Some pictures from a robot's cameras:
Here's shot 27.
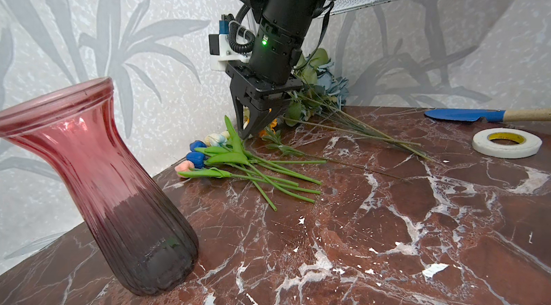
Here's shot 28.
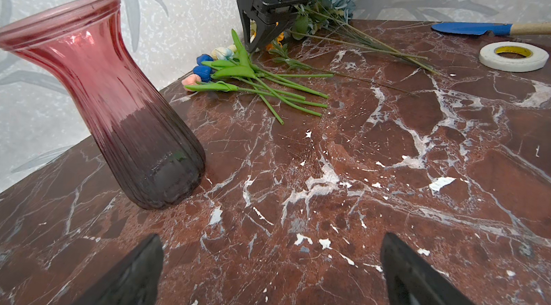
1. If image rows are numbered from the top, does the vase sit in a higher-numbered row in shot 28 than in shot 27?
no
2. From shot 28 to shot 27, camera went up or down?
up
